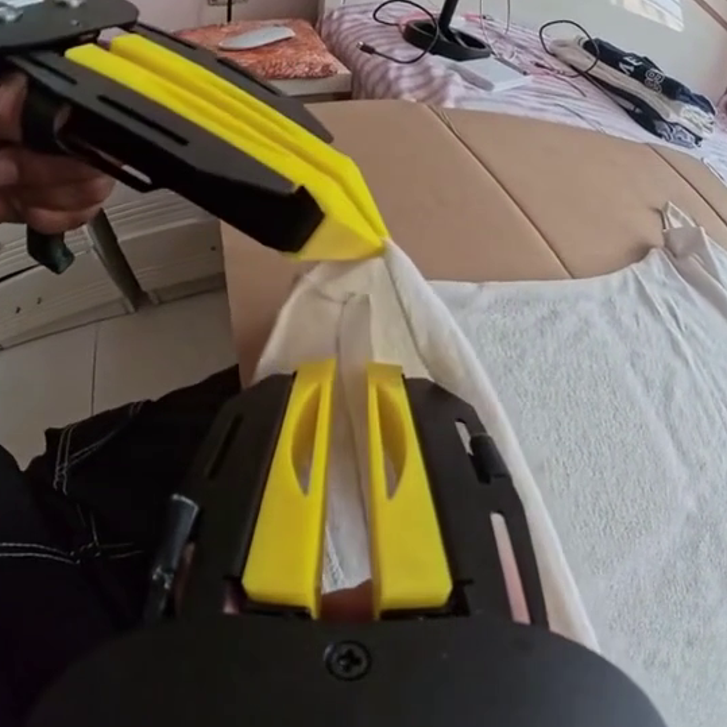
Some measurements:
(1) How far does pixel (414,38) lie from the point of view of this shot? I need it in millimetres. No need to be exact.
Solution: 584 millimetres
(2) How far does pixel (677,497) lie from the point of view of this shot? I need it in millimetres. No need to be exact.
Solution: 196 millimetres
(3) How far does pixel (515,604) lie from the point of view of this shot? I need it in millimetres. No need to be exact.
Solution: 57 millimetres
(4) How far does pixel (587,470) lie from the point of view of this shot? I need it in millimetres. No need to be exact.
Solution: 199 millimetres
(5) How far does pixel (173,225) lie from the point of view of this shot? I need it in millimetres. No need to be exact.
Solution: 767 millimetres
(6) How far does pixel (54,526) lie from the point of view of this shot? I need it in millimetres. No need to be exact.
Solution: 184 millimetres
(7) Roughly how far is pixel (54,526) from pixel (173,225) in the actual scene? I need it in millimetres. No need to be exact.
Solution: 754 millimetres
